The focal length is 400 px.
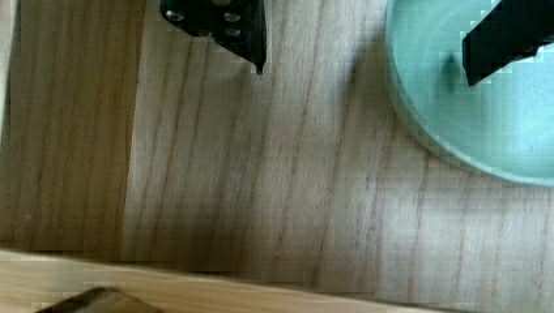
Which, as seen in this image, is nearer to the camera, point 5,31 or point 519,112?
point 5,31

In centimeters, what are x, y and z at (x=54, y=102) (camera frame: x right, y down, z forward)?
(-8.9, -1.9, 15.7)

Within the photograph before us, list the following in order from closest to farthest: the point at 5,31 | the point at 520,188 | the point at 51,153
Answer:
the point at 5,31 < the point at 51,153 < the point at 520,188

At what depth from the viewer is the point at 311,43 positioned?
0.21 metres

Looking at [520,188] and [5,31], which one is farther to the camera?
[520,188]

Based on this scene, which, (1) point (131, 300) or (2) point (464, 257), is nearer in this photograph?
(1) point (131, 300)

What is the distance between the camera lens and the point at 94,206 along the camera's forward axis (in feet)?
0.61

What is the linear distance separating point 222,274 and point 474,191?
0.13 m

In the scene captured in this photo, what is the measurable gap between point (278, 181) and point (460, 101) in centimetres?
9.6

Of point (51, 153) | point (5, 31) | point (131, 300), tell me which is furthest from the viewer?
point (51, 153)

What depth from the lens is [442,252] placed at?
0.630 ft

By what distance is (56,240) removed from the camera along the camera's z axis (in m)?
0.16

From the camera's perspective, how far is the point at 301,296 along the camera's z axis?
10.7 centimetres

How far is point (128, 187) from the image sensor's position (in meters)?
0.21

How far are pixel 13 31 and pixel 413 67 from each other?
0.16m

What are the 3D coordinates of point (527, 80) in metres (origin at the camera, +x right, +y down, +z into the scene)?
(0.115, -0.034, 0.190)

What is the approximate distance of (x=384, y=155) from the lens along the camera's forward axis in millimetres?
199

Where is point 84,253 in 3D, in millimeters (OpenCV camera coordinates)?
(-89, 45, 180)

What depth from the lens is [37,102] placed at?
0.15 metres

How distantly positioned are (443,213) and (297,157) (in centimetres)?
7.5

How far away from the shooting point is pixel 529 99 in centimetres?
18.9

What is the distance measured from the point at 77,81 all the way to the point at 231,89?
0.235 feet
